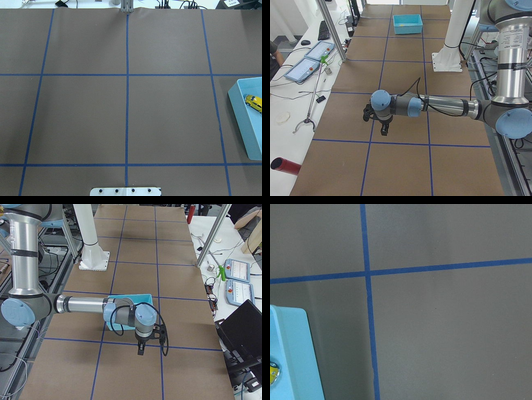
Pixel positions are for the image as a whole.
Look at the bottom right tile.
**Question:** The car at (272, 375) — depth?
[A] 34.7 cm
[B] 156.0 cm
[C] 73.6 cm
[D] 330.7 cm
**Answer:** A

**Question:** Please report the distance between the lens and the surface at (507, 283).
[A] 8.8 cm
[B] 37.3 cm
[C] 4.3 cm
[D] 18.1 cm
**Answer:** B

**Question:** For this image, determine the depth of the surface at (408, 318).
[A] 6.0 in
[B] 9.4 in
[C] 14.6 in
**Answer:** C

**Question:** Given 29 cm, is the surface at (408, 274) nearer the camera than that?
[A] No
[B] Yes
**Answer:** A

